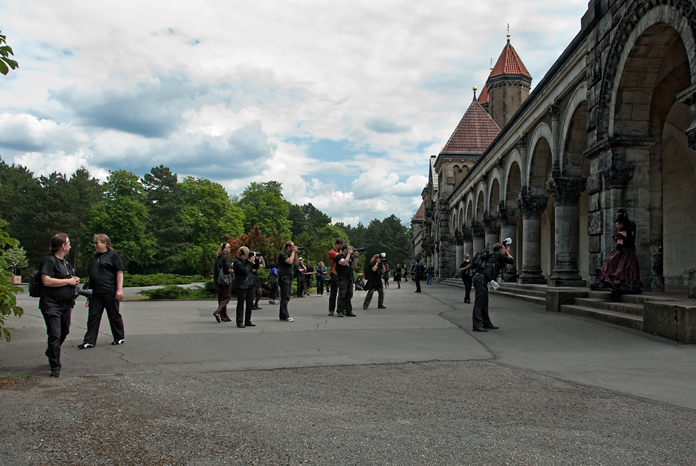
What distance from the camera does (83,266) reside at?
7112 cm

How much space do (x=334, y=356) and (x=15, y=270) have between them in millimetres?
60831

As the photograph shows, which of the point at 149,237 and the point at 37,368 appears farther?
the point at 149,237

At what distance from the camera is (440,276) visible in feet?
150

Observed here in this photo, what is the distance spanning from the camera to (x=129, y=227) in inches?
2063

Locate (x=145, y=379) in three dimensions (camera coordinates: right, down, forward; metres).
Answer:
(-2.06, 1.49, 5.34)

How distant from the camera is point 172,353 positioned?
691cm

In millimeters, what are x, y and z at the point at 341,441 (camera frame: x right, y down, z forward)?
(-43, 1370, 3443)

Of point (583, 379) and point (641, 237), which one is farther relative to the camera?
point (641, 237)

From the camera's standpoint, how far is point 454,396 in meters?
4.61

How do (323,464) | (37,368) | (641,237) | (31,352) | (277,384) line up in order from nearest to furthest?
(323,464), (277,384), (37,368), (31,352), (641,237)

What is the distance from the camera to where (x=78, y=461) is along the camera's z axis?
3.16 m

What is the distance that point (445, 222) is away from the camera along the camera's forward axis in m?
46.7

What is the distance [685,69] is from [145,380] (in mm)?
13334

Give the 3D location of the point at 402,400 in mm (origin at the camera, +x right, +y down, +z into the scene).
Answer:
(466, 1432, 4480)

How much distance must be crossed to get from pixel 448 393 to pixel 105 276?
5.31 m

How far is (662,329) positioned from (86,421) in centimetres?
735

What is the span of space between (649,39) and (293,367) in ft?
32.7

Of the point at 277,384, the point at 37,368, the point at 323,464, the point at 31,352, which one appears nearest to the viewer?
the point at 323,464

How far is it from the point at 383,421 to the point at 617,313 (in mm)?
7485

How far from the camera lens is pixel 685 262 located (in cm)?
1603

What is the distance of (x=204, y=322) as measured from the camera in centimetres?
1089

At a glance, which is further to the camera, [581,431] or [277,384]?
[277,384]
